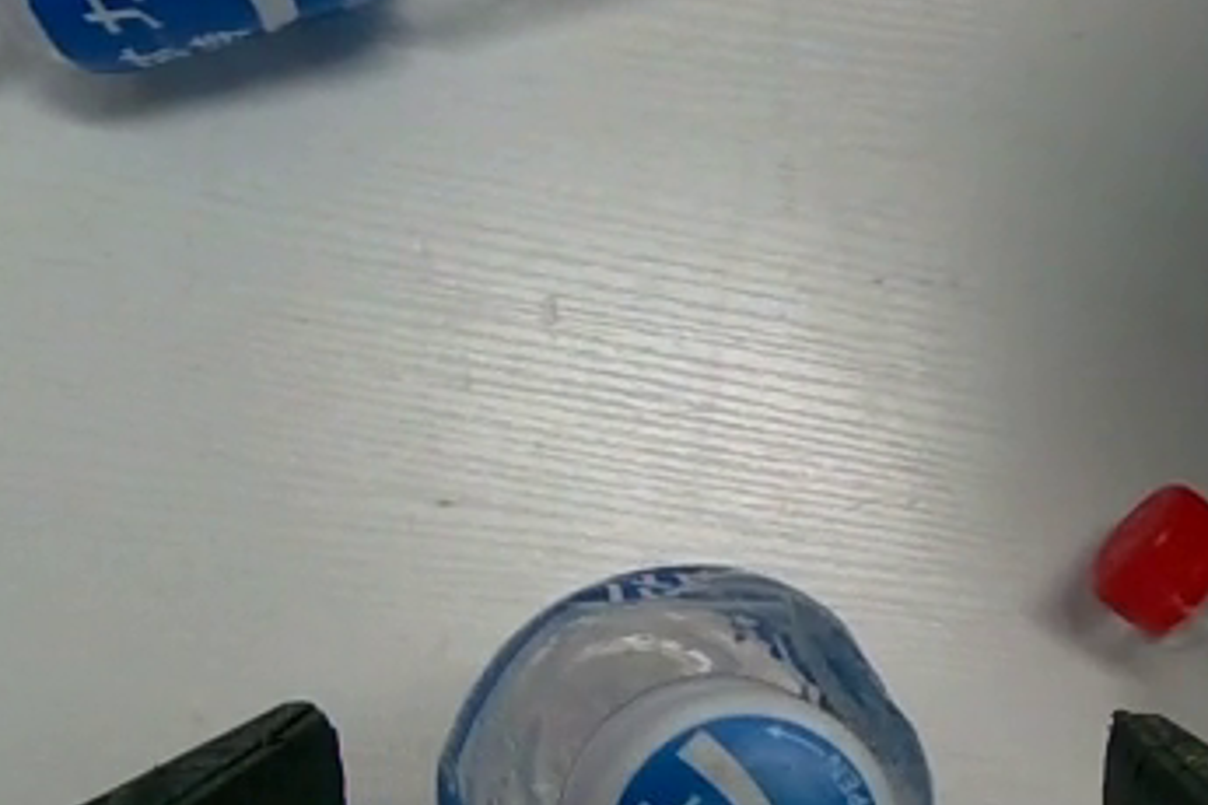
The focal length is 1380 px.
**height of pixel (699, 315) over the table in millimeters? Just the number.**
0

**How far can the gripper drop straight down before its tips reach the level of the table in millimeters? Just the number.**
175

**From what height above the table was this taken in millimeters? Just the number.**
325

